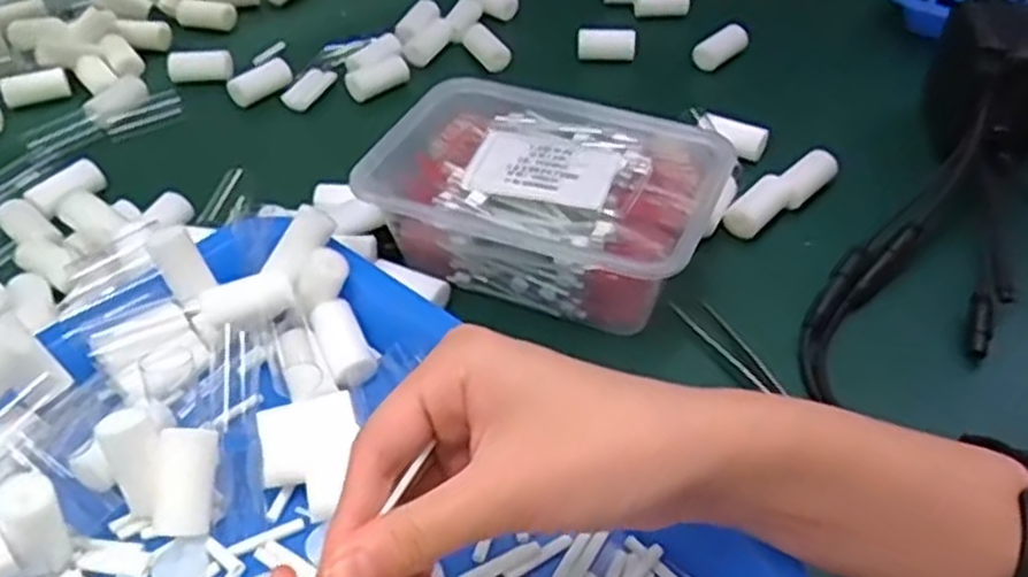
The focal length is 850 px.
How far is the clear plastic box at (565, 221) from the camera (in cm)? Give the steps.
Edges: (364, 155), (695, 252)
Actual size ≈ 18.0 cm
Size in pixels = √((695 - 364)² + (252 - 155)²) = 345 px
Distance = focal length · actual size / size in pixels = 850 · 18.0 / 345 = 44.3 cm
